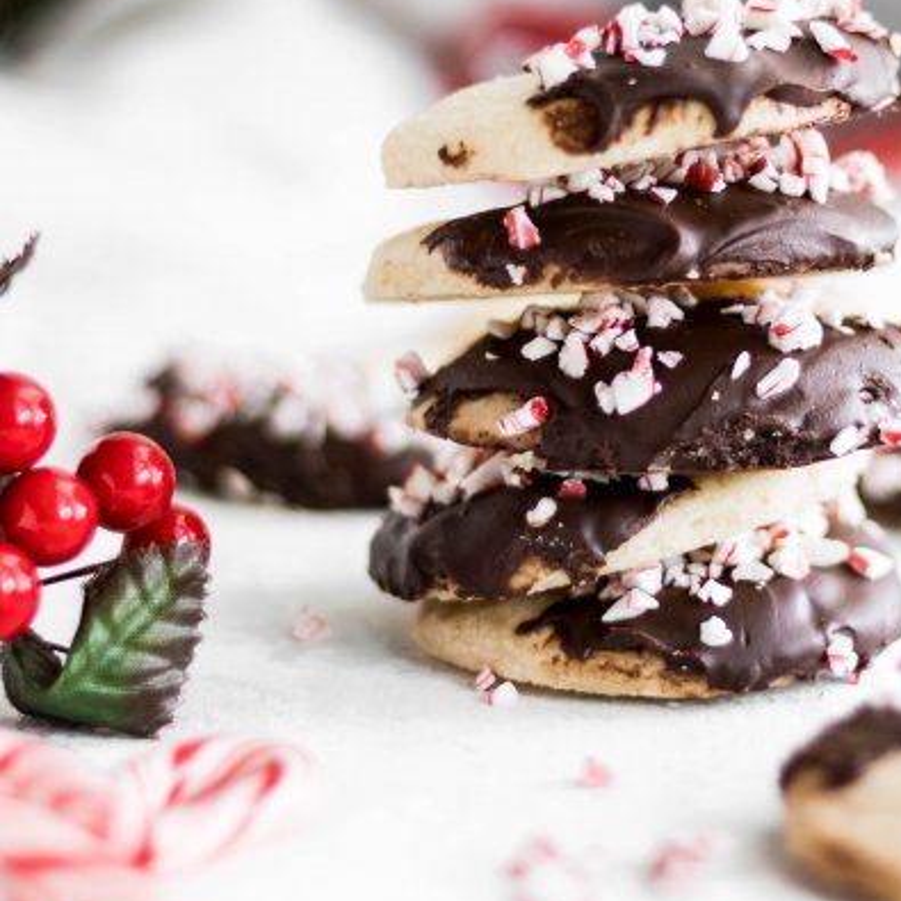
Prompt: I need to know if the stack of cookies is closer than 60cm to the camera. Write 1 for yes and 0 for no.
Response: 1

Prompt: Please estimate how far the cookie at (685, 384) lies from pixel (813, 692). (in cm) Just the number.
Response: 4.6

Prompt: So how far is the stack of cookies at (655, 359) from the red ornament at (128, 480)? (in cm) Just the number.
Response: 6.6

